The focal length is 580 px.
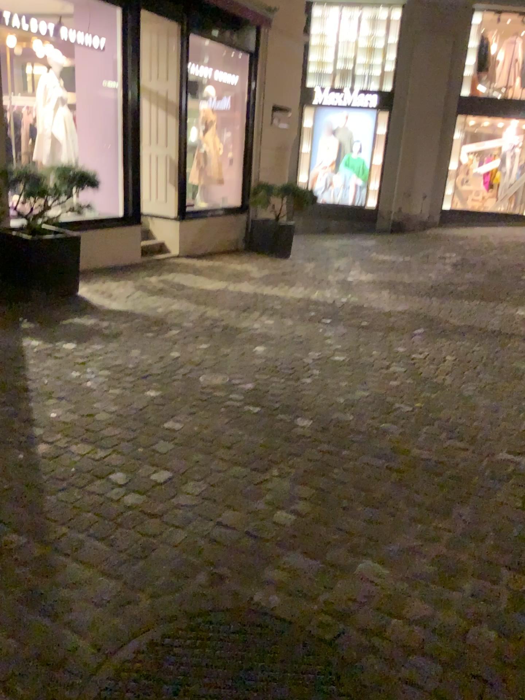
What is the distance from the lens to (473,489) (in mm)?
2432

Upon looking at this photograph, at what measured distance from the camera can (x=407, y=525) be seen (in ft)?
7.13

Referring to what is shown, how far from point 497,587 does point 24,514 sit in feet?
5.48

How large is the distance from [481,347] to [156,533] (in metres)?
3.36

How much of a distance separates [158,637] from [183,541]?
436 millimetres

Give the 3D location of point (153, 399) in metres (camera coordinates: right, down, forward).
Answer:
(-0.62, 0.33, 3.31)

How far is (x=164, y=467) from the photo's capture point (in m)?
2.54

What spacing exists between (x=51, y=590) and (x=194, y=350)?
266 centimetres

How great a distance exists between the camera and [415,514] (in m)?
2.25

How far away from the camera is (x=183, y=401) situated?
3291 millimetres

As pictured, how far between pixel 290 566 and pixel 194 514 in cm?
46

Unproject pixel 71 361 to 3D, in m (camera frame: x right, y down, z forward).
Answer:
(-1.30, 0.13, 3.95)

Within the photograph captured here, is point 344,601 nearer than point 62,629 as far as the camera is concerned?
No

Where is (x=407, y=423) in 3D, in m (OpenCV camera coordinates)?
(0.78, 0.43, 3.08)

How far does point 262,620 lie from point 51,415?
1.81m

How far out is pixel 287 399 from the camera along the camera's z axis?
3393 millimetres

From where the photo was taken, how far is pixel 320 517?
2.21 m

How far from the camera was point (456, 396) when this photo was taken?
3502 millimetres

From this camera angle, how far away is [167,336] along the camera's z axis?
468 cm
